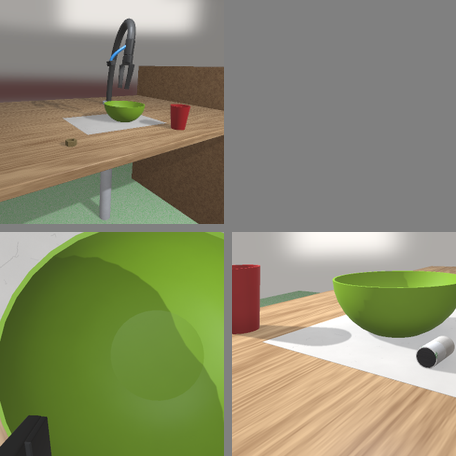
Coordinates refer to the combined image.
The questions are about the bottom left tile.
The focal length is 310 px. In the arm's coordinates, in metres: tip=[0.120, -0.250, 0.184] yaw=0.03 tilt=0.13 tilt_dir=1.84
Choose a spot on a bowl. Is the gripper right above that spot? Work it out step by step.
Bowl: at (155, 347)
Going straight down, the gripper lands at: (165, 347)
Offset right in the picture: about -0.009 m
Offset up in the picture: about 0.000 m
Picture right, in the arm's axes = (cos(yaw), sin(yaw)) = (cos(0.03), sin(0.03)) = (1.000, 0.030)
Picture up, in the arm's axes = (-sin(yaw), cos(yaw)) = (-0.030, 1.000)
Move = offset right * picture right + offset up * picture up = -0.009 * (1.000, 0.030) + 0.000 * (-0.030, 1.000) = (-0.009, 0.000) m
Goal = tip + move = (0.120, -0.250) + (-0.009, 0.000) = (0.111, -0.250) m
Length of the move = sqrt((-0.009)^2 + 0.000^2) = 0.009 m
Lined up (within 0.02 m)? 0.009 < 0.02, so yes
